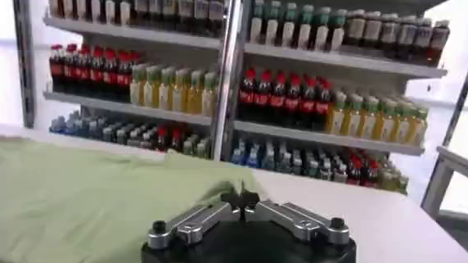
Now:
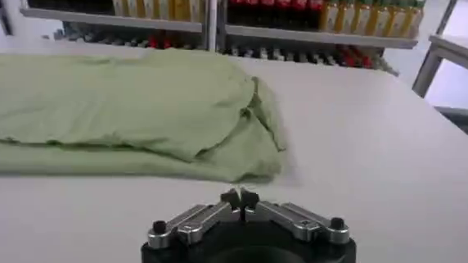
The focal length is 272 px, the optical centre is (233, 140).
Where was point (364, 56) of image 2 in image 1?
[371, 157]
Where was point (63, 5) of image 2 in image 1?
[85, 92]
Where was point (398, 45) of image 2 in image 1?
[406, 151]
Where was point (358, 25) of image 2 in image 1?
[364, 130]
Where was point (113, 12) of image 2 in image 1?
[129, 101]
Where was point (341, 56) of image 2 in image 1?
[348, 156]
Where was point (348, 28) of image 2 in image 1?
[355, 131]
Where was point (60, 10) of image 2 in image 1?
[82, 96]
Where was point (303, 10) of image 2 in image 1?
[310, 112]
